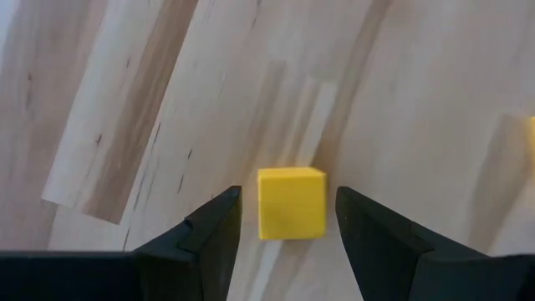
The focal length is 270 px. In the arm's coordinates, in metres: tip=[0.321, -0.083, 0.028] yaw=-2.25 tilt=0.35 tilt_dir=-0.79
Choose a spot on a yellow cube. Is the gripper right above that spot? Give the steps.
Yellow cube: at (291, 203)
Going straight down, the gripper lands at: (290, 194)
Error right in the image ≈ 0.000 m
Error up in the image ≈ -0.004 m
Image right, in the arm's axes = (cos(yaw), sin(yaw)) = (cos(-2.25), sin(-2.25)) = (-0.628, -0.778)
Image up, in the arm's axes = (-sin(yaw), cos(yaw)) = (0.778, -0.628)
Move = error right * image right + error up * image up = 0.000 * (-0.628, -0.778) + (-0.004) * (0.778, -0.628) = (-0.003, 0.003) m
Target = tip + move = (0.321, -0.083) + (-0.003, 0.003) = (0.318, -0.080) m
Length of the move = sqrt((-0.003)^2 + 0.003^2) = 0.004 m
Lined up (within 0.02 m)? 0.004 < 0.02, so yes
